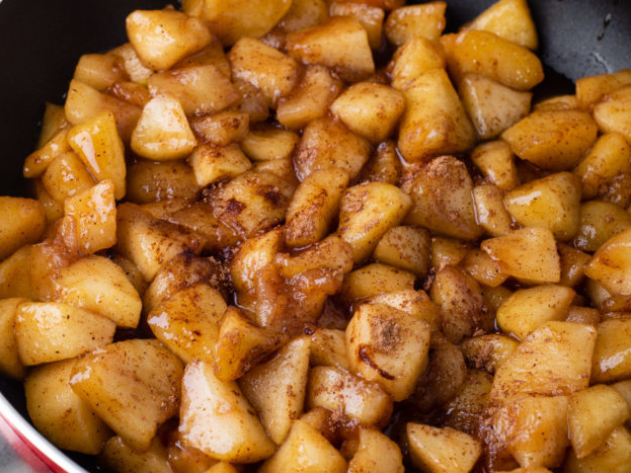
<question>Depth reading at the golden apple cube at (130, 387)? Reply in plain English.</question>
<answer>Roughly 464 mm.</answer>
<question>Tell me how wide the golden apple cube at (130, 387) is. Reply in plain English.</question>
<answer>roughly 27 mm</answer>
